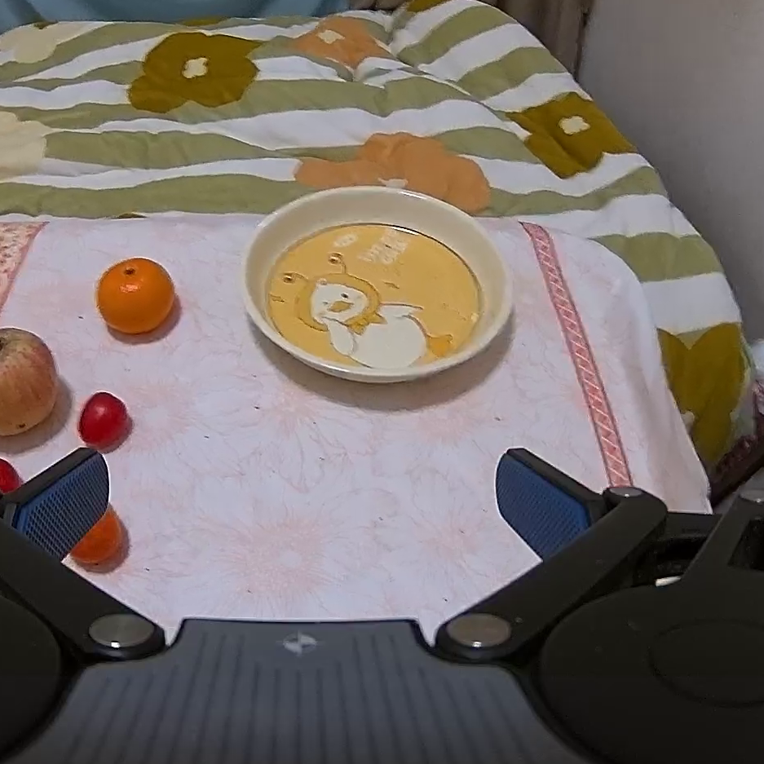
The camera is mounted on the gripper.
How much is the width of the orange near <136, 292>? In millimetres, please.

Roughly 57 mm.

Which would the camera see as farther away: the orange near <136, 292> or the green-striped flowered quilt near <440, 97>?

The green-striped flowered quilt is further.

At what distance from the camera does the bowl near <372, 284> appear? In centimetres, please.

I'd say 46.7 cm.

